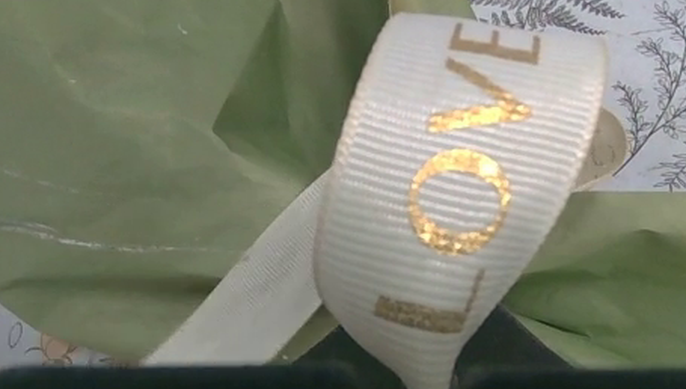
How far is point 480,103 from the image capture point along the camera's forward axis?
0.071 m

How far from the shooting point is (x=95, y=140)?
167mm

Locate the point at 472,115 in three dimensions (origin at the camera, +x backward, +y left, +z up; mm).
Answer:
(-71, -15, 9)

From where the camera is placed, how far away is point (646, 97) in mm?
239

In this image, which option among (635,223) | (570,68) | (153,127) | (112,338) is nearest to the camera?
(570,68)

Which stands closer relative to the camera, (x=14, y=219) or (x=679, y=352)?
(x=679, y=352)

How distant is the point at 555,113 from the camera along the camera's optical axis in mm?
69

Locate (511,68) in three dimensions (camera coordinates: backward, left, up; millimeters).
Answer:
(-72, -19, 14)

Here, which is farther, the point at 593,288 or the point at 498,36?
the point at 593,288

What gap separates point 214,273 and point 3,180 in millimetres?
58

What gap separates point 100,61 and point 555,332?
13.7cm

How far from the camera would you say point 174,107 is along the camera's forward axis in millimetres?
170

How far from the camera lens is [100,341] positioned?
0.193m

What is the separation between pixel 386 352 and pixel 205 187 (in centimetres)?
9.7

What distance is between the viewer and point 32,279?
0.187 m

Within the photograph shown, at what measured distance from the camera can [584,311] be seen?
164mm

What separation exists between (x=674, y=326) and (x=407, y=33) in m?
0.119

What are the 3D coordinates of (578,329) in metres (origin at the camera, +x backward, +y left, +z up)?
(-0.168, -0.063, -0.036)

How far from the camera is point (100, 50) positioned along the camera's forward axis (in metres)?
0.172

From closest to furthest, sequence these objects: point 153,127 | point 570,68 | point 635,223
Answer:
point 570,68, point 635,223, point 153,127

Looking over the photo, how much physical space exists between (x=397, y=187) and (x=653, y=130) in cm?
19.6

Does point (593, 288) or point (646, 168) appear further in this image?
point (646, 168)

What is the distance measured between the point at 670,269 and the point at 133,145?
0.132 metres
